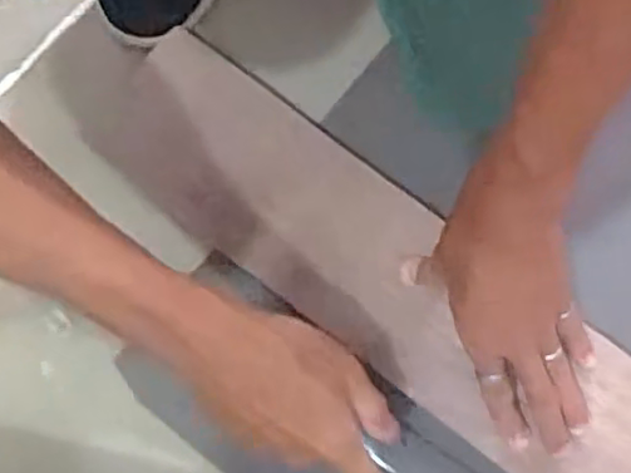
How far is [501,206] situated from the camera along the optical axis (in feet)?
1.180

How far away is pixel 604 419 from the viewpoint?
45.8 centimetres

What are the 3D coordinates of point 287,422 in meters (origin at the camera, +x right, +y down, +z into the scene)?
(-0.013, 0.096, 0.393)

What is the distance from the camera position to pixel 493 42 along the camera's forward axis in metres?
0.426

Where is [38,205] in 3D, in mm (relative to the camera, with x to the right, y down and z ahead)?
(-117, -13, 344)

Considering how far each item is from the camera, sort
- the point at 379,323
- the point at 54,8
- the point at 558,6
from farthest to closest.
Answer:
the point at 54,8 > the point at 379,323 > the point at 558,6

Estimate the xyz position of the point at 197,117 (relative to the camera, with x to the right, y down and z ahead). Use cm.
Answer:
(-8.1, -8.3, 55.3)

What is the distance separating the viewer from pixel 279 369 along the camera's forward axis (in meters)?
0.385

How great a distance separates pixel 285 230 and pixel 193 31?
16.9cm

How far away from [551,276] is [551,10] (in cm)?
16.8

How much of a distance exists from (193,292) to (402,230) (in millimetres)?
181

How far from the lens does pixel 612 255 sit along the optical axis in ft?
1.648

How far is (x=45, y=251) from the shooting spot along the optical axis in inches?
13.94

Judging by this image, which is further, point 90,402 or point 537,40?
point 90,402

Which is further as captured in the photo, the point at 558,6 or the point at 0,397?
the point at 0,397

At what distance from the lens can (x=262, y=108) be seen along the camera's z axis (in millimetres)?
552

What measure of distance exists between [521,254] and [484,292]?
29mm

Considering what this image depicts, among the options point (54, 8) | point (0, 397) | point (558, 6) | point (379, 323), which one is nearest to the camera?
point (558, 6)

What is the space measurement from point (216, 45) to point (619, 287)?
34.3cm

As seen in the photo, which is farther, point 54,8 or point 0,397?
point 54,8

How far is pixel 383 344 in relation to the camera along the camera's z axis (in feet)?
1.592

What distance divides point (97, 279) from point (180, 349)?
51 millimetres

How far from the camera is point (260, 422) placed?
1.291 ft
